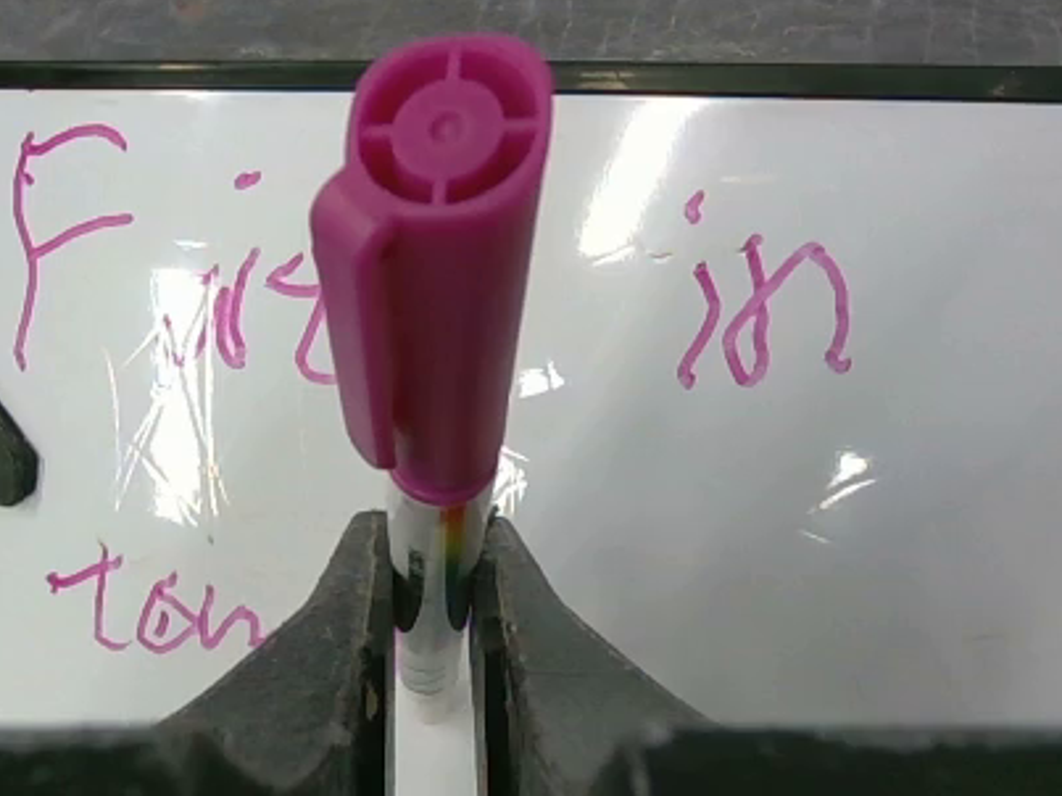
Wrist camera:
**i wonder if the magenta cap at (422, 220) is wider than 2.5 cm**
No.

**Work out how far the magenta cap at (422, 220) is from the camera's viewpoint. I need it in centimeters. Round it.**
Maybe 6 cm.

